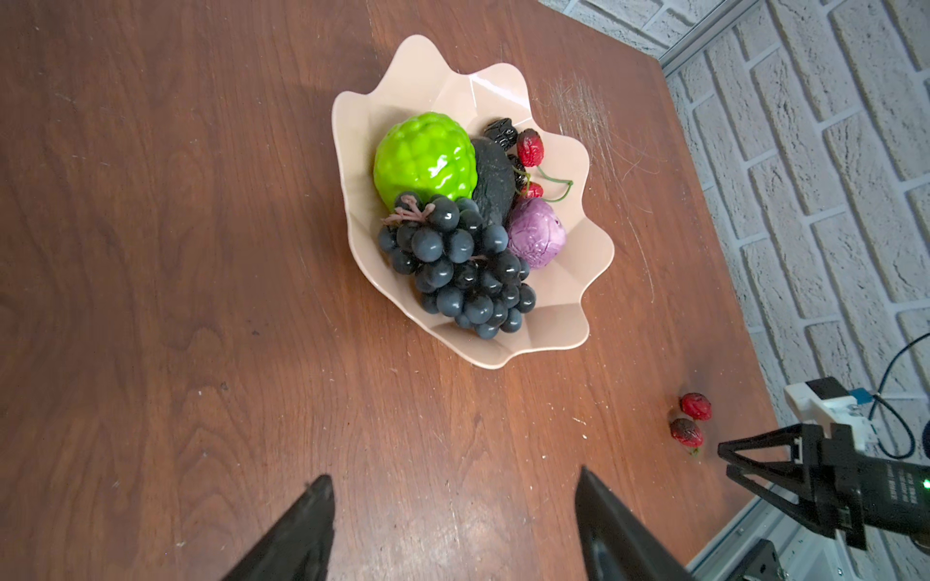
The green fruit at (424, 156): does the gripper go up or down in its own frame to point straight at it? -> up
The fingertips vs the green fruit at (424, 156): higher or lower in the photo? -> lower
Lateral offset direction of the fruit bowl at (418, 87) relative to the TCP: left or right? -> left
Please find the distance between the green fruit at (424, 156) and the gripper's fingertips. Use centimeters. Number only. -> 18.2
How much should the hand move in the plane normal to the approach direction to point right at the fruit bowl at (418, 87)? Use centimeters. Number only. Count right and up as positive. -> (-2.9, 11.2)
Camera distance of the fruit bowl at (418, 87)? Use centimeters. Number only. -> 26.1
